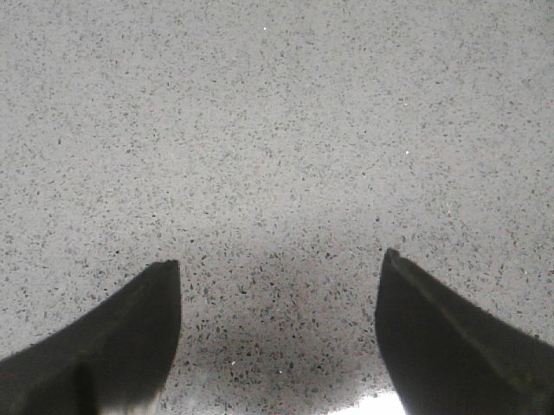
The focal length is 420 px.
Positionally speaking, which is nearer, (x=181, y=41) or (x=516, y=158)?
(x=516, y=158)

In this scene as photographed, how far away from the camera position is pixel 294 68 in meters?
0.319

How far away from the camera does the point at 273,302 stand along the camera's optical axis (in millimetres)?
257

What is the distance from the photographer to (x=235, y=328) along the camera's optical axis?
0.251m

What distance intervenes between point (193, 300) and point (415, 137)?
0.605 feet

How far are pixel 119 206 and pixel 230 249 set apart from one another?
7.9cm

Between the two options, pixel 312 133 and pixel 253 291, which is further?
pixel 312 133

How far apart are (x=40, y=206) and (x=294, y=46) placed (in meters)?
0.212

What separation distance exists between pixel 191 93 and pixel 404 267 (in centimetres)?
24.3

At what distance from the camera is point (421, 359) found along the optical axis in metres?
0.091

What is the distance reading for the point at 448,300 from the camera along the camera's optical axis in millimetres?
87

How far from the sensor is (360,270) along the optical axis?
0.264 meters

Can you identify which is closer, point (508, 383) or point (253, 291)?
point (508, 383)

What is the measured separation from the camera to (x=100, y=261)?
265 mm

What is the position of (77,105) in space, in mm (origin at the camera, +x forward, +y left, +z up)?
(306, 143, 59)

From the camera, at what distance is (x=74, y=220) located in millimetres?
275

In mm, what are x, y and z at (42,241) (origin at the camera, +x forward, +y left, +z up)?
(270, 148, -34)

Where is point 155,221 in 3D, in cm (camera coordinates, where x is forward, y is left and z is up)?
(27.5, 7.9, -2.2)

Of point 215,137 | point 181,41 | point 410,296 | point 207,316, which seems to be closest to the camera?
point 410,296

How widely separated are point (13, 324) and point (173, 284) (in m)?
0.199

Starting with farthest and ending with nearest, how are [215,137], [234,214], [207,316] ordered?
1. [215,137]
2. [234,214]
3. [207,316]

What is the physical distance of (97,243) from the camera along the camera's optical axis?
0.884ft

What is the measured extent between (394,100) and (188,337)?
0.212m
